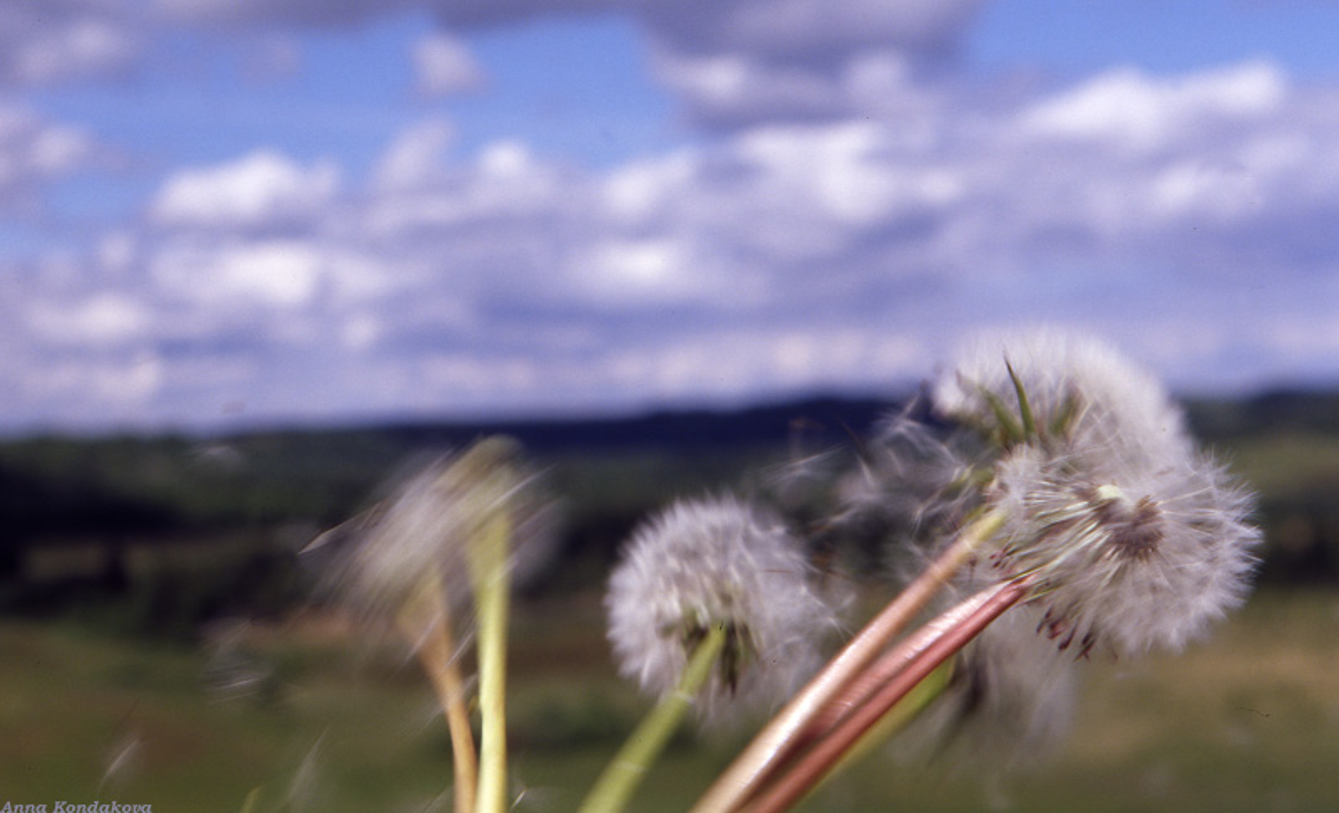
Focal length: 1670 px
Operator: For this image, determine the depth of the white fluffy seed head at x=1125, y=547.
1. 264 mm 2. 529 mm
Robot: 1.
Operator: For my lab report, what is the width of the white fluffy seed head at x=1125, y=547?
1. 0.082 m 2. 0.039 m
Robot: 2.
